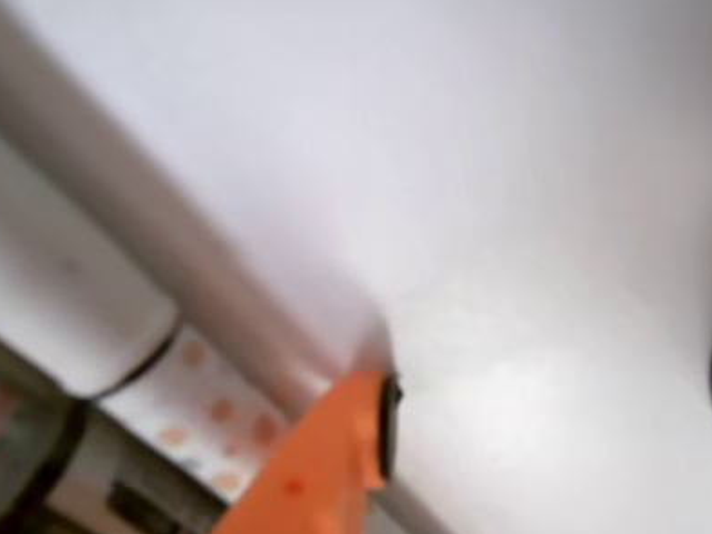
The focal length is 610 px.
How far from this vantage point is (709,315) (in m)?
0.060

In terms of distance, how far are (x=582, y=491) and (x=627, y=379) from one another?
2.0 cm

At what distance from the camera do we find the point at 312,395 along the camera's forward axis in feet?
0.226

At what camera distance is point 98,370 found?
2.00 inches

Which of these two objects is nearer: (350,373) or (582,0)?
(582,0)

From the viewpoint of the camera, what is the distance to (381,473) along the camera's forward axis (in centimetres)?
6.8

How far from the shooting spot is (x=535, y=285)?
59mm

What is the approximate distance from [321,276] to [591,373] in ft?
0.104

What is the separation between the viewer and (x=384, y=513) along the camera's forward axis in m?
0.076

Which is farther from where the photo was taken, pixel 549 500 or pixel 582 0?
pixel 549 500

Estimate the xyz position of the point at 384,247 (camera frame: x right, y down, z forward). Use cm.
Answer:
(0.3, -0.2, 5.8)

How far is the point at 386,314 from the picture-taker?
6.2 centimetres

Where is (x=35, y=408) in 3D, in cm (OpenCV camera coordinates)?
(-2.7, 1.2, 5.9)

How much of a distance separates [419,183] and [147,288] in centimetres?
2.4

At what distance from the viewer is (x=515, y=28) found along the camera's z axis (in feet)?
0.150

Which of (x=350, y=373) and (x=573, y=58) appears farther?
(x=350, y=373)

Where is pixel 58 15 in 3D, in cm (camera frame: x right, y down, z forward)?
(-2.1, -1.8, 4.8)

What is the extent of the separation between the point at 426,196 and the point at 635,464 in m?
0.046

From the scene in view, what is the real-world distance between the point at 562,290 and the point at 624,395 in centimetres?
1.8

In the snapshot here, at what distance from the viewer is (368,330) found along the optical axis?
64 millimetres

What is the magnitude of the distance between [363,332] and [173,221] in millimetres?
21
